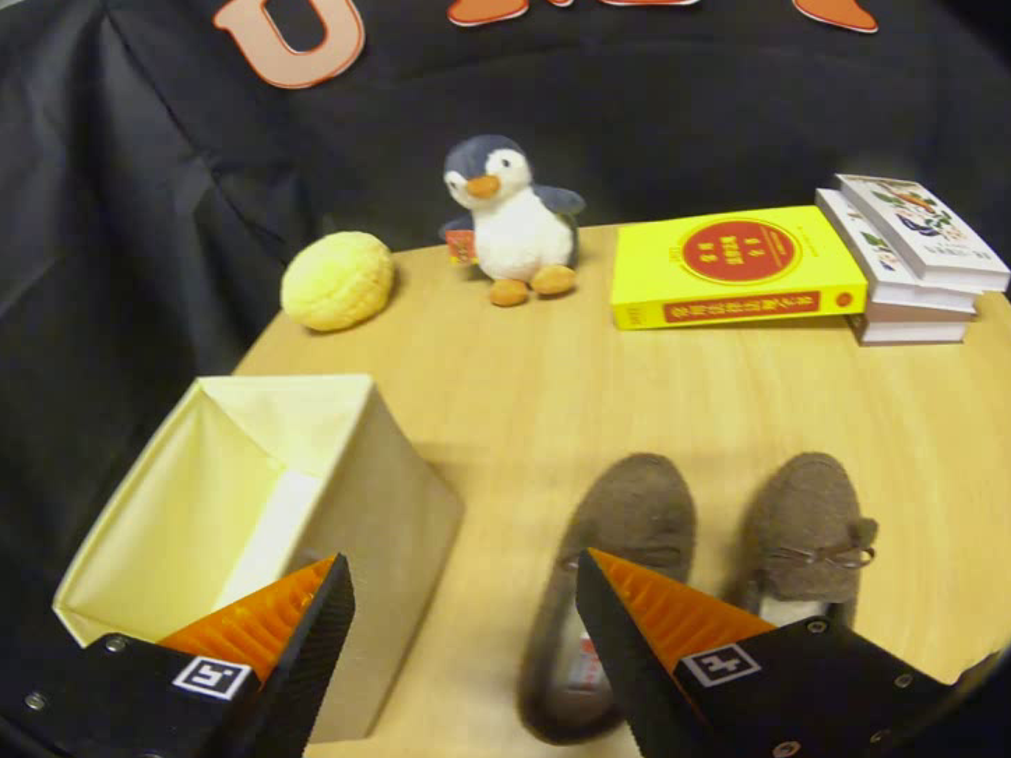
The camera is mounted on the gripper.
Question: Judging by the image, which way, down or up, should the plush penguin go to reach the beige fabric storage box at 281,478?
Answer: down

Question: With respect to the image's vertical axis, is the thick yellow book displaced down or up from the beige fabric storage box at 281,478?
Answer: up

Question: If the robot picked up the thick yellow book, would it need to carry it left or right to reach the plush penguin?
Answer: left

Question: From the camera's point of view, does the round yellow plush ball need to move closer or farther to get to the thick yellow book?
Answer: closer

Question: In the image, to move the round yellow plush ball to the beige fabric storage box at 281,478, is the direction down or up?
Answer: down

